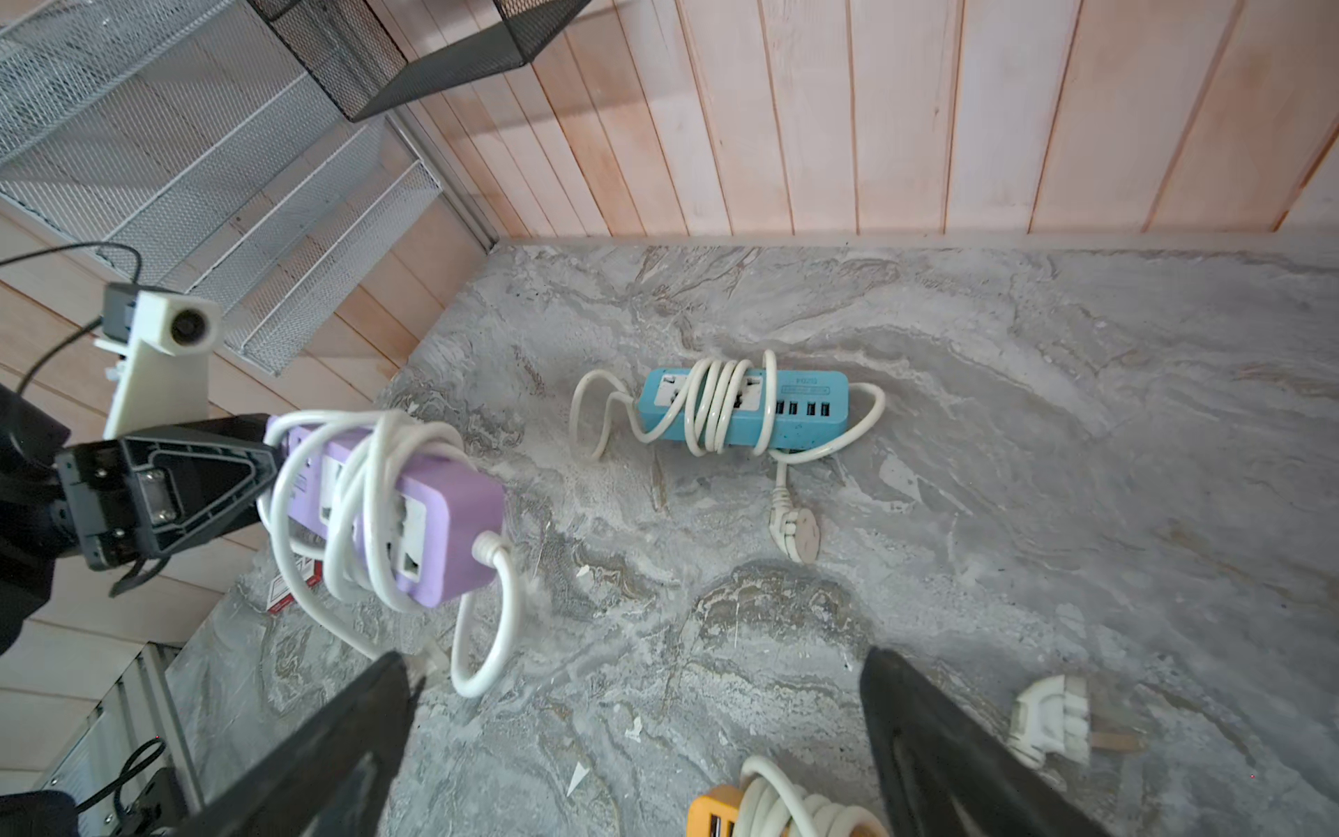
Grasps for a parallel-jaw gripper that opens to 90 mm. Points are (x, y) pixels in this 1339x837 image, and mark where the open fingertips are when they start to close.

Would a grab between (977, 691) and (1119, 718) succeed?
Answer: Yes

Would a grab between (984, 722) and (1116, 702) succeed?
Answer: Yes

